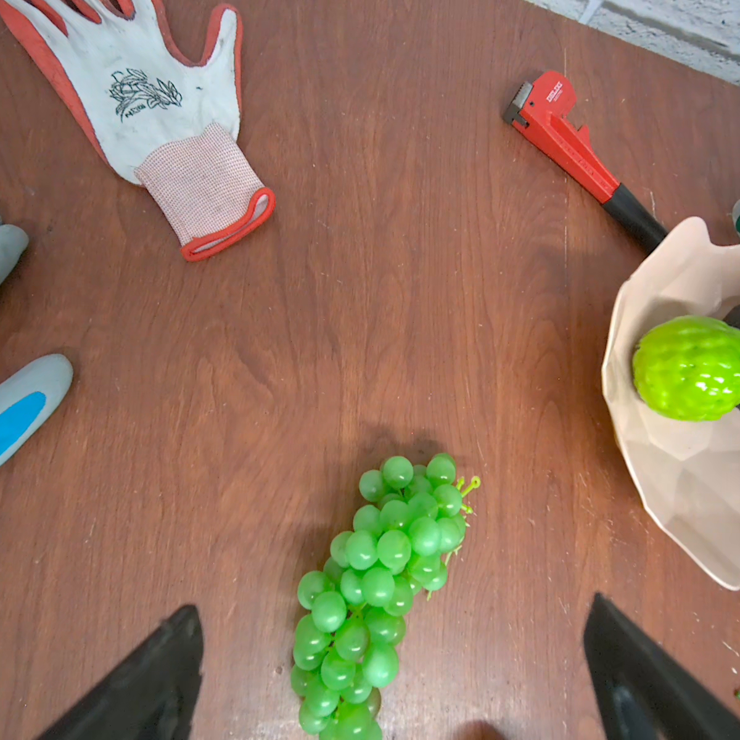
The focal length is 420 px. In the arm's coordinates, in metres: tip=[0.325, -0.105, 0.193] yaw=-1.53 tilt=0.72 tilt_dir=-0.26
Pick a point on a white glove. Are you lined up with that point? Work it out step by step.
White glove: pixel (153, 106)
Going straight down, the gripper lands at: (319, 533)
Gap right in the image ≈ -0.118 m
Gap up in the image ≈ 0.257 m
Image right, in the arm's axes = (cos(yaw), sin(yaw)) = (cos(-1.53), sin(-1.53)) = (0.041, -0.999)
Image up, in the arm's axes = (-sin(yaw), cos(yaw)) = (0.999, 0.041)
Move = gap right * image right + gap up * image up = -0.118 * (0.041, -0.999) + 0.257 * (0.999, 0.041) = (0.252, 0.128) m
New position = tip + move = (0.325, -0.105) + (0.252, 0.128) = (0.577, 0.023) m
Distance to move = sqrt(0.252^2 + 0.128^2) = 0.283 m
Lined up (within 0.02 m)? 0.283 >= 0.02, so no
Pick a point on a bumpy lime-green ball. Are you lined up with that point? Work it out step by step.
Bumpy lime-green ball: pixel (692, 358)
Going straight down, the gripper lands at: (319, 533)
Gap right in the image ≈ 0.260 m
Gap up in the image ≈ 0.110 m
Image right, in the arm's axes = (cos(yaw), sin(yaw)) = (cos(-1.53), sin(-1.53)) = (0.041, -0.999)
Image up, in the arm's axes = (-sin(yaw), cos(yaw)) = (0.999, 0.041)
Move = gap right * image right + gap up * image up = 0.260 * (0.041, -0.999) + 0.110 * (0.999, 0.041) = (0.121, -0.255) m
New position = tip + move = (0.325, -0.105) + (0.121, -0.255) = (0.446, -0.360) m
Distance to move = sqrt(0.121^2 + (-0.255)^2) = 0.282 m
Lined up (within 0.02 m)? 0.282 >= 0.02, so no
